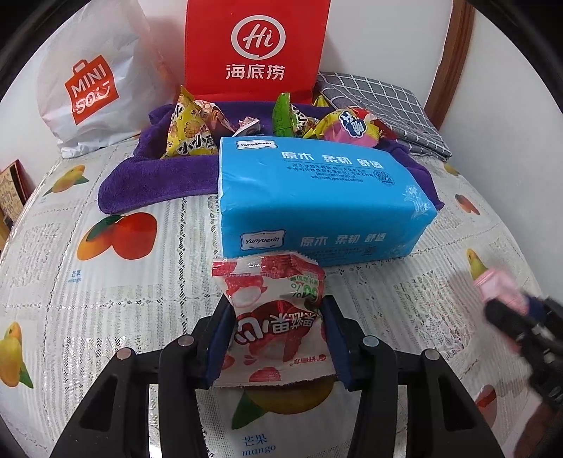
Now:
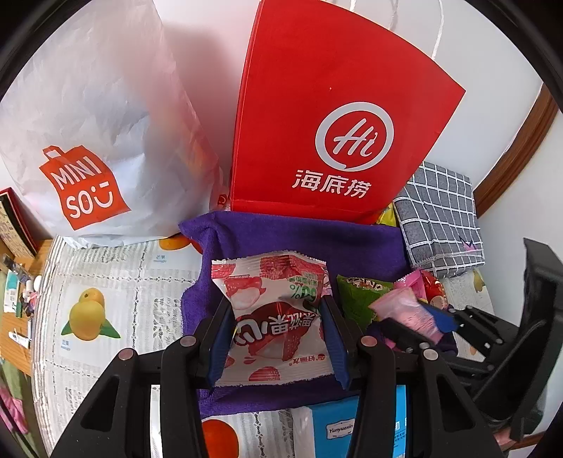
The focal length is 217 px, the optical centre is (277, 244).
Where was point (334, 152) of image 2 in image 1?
[246, 47]
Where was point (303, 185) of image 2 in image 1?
[233, 75]
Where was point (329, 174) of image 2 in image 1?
[249, 64]
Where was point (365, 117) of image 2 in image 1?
[258, 23]
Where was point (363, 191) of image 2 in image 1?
[281, 73]
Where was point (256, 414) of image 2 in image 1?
[182, 202]
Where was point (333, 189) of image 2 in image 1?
[256, 75]
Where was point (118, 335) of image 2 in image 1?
[87, 179]
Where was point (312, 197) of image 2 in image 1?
[244, 84]
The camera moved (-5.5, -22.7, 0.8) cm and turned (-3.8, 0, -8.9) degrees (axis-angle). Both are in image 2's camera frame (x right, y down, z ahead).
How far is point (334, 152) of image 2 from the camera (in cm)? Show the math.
In image 1: (246, 47)
Lens distortion: too large to triangulate
Estimated depth: about 19.5 cm
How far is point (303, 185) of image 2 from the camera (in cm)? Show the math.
In image 1: (233, 75)
Lens distortion: too large to triangulate
Estimated depth: about 23.2 cm
